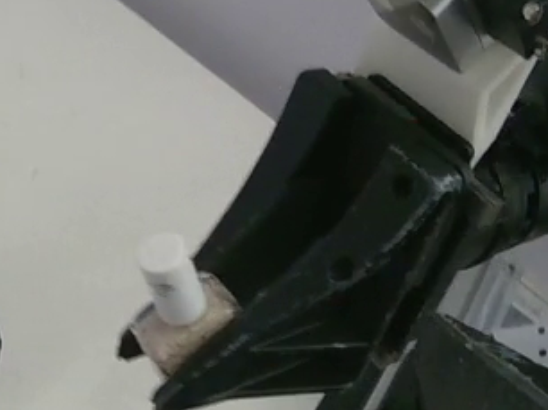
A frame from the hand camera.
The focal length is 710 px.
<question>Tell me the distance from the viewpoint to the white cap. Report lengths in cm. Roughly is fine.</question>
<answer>21 cm</answer>
